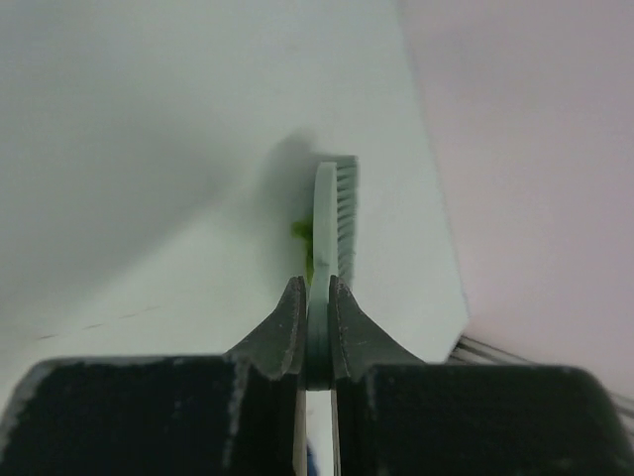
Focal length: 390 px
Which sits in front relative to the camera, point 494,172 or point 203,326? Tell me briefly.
Between point 494,172 and point 203,326, the one that comes first in depth is point 203,326.
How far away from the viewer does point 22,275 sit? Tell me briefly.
The range from the camera to point 22,275 is 0.156 m.
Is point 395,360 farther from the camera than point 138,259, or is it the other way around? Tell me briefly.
Between point 395,360 and point 138,259, the one lying at greater depth is point 138,259.
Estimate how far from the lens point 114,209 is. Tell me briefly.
Relative to the camera, point 114,209 sits at a depth of 0.176 m.
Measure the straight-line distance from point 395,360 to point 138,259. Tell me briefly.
The 3D distance between point 395,360 and point 138,259 comes to 0.156 m.
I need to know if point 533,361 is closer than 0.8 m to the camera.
Yes.
